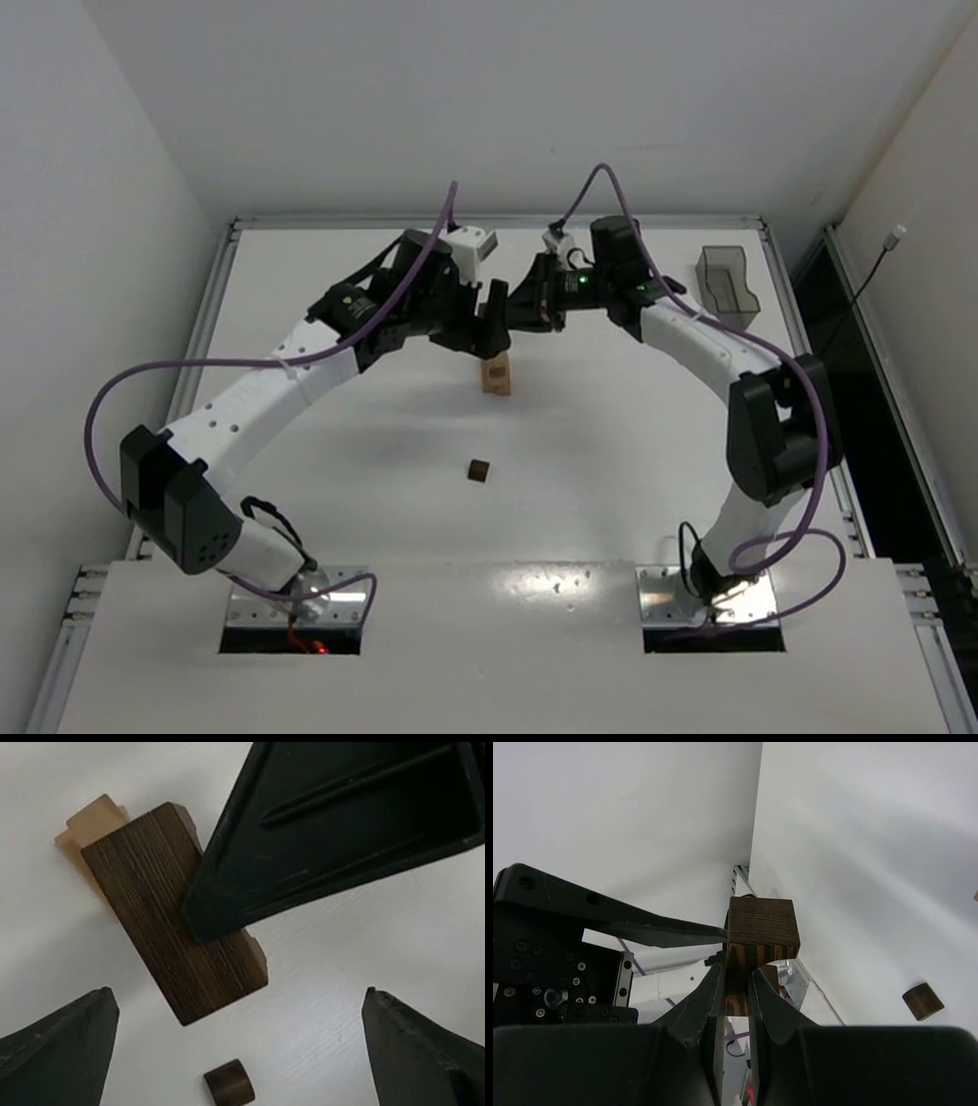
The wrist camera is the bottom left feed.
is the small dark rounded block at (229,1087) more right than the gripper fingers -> No
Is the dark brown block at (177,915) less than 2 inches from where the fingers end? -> Yes
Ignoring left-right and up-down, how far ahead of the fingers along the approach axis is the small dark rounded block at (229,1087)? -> 8 centimetres
